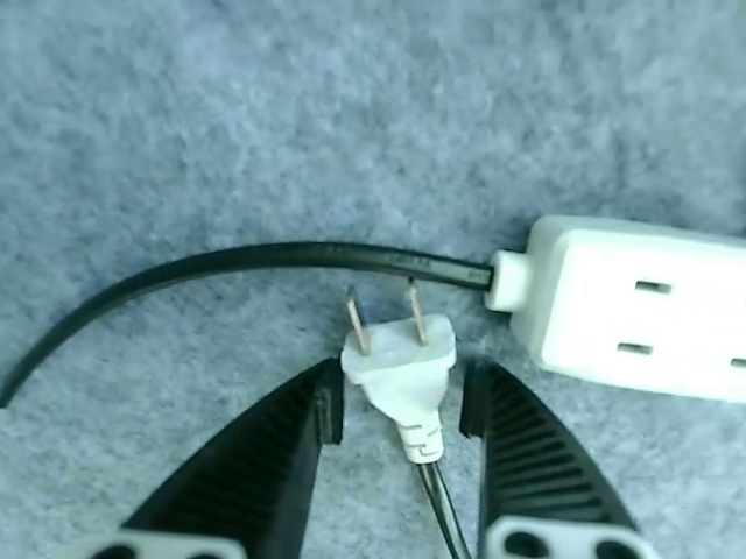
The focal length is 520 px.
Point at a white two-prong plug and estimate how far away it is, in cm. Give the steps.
Pixel: (396, 362)
Endpoints: (340, 364), (448, 377)
Span in pixels = √((448 − 340)² + (377 − 364)²) = 109 px
Actual span ≈ 2.2 cm
Distance from the camera = focal length × actual span / span in pixels = 520 × 2.2 / 109 = 10.5 cm
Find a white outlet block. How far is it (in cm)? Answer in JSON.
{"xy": [635, 308], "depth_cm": 9.4}
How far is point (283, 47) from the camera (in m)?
0.095
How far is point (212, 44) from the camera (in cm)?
9.5
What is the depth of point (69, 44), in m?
0.096
